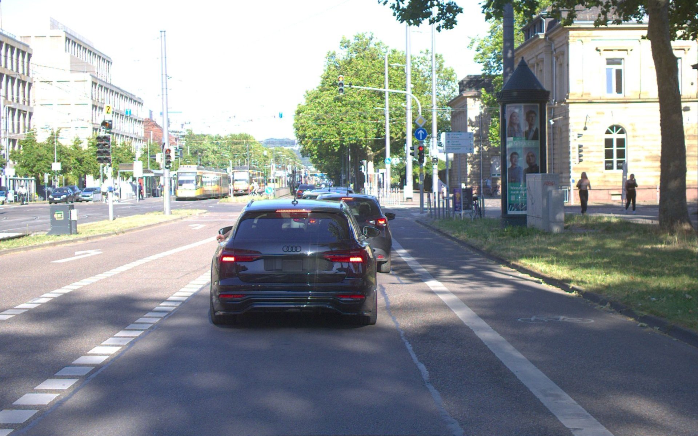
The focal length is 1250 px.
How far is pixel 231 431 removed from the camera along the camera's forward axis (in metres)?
7.91

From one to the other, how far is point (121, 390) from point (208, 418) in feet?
4.43

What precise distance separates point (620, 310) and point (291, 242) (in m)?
4.87

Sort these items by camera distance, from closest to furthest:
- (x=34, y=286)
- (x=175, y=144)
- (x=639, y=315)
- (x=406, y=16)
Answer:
(x=639, y=315), (x=34, y=286), (x=406, y=16), (x=175, y=144)

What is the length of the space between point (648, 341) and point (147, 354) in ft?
16.6

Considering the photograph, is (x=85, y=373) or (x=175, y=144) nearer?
(x=85, y=373)

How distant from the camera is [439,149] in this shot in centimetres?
7254

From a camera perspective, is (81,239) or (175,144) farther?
(175,144)

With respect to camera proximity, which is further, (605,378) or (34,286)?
(34,286)

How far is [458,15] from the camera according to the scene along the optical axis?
31209mm

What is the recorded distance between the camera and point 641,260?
74.6ft

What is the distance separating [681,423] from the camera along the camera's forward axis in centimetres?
831

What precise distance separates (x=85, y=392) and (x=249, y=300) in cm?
412

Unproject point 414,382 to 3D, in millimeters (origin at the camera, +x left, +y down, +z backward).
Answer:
(-556, 1369, -10182)

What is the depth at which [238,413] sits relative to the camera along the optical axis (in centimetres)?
863

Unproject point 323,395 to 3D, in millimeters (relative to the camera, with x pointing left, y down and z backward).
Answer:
(175, 1359, -9383)

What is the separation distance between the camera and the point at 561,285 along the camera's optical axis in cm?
2009

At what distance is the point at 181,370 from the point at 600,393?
3.48m

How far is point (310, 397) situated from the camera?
9.21 metres

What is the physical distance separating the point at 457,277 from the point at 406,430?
47.2 ft

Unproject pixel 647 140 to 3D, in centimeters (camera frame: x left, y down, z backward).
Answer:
(-1742, -421, -7210)

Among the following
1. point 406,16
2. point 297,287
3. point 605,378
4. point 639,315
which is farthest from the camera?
point 406,16

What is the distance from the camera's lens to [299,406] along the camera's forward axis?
356 inches
